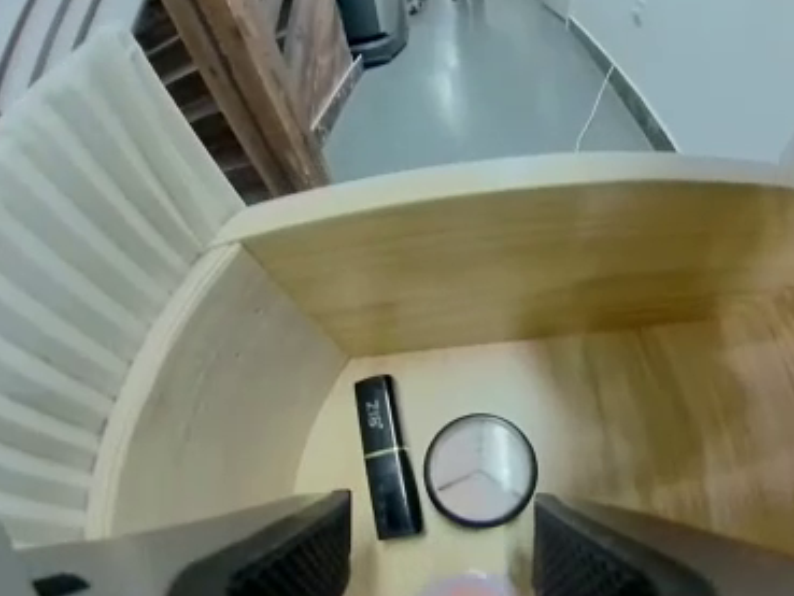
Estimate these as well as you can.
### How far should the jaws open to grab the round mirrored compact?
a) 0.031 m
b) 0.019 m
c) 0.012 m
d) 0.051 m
d) 0.051 m

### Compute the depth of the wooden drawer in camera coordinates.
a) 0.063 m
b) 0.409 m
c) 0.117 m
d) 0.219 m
c) 0.117 m

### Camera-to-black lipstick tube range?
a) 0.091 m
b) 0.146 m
b) 0.146 m

